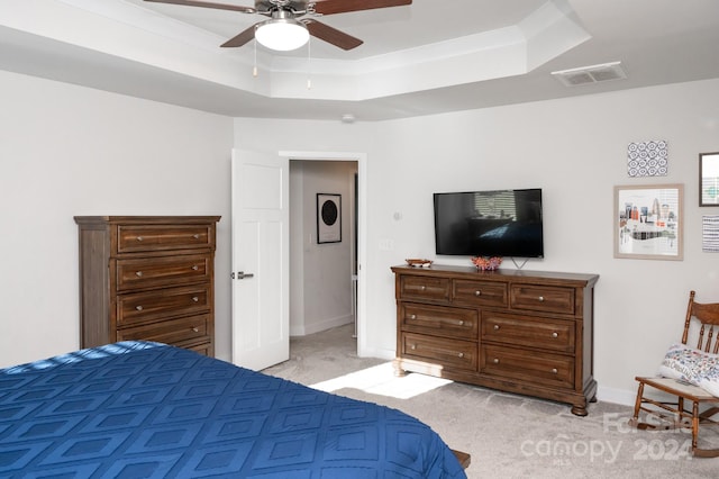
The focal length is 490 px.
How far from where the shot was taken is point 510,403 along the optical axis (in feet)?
12.8

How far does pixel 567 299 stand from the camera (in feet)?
12.1

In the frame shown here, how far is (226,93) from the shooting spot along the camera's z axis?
4062 millimetres

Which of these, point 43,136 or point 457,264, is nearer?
point 43,136

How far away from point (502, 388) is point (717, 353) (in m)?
1.51

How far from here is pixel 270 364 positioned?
489cm

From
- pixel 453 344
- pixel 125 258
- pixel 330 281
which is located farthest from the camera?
pixel 330 281

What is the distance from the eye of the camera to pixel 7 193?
3.34m

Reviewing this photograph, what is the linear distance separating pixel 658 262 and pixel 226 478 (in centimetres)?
365

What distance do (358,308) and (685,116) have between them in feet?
11.0

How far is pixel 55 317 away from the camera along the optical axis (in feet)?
11.8

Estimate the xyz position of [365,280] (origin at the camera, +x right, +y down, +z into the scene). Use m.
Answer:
(0.07, 0.44, 5.26)

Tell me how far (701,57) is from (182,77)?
347 centimetres

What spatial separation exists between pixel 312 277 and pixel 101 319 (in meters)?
3.11

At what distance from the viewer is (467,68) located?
375cm

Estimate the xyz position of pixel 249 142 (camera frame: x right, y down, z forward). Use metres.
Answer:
(-1.11, -0.99, 5.03)

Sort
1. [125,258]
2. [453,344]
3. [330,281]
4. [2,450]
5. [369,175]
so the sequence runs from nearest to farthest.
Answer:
[2,450]
[125,258]
[453,344]
[369,175]
[330,281]

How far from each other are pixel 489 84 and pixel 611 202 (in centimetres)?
138

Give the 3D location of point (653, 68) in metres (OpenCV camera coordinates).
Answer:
(1.97, -1.15, 3.32)

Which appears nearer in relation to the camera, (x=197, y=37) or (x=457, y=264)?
(x=197, y=37)

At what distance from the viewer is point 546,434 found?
3338 mm

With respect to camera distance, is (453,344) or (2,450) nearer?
(2,450)

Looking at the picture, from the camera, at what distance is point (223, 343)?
4887 mm
